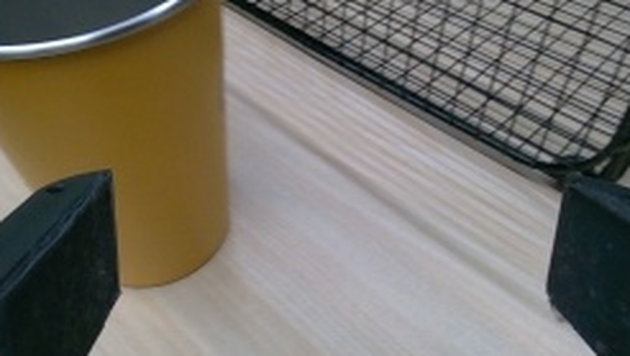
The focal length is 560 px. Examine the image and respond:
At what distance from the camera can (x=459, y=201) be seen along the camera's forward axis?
230 millimetres

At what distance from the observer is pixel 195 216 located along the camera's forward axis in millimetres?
184

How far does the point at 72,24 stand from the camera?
18.6 cm

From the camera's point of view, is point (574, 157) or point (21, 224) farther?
point (574, 157)

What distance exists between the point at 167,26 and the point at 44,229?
0.067 metres

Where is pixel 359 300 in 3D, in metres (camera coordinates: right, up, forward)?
(0.015, -0.043, 0.199)

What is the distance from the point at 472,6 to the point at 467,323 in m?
0.198

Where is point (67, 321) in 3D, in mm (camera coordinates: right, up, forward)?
(-34, -20, 75)

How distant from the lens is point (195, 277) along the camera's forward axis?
0.204 metres

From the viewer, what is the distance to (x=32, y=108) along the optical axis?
0.125m

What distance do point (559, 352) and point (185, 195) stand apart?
13.1cm

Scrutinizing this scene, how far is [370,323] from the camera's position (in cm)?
19.3

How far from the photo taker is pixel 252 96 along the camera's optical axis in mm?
273

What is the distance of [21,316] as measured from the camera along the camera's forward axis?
0.063 m

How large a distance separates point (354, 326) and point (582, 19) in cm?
22.6

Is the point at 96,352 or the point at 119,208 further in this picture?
the point at 96,352

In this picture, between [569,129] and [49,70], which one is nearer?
[49,70]

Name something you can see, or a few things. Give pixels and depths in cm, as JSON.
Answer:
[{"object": "cup", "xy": [83, 67], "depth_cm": 11.8}]
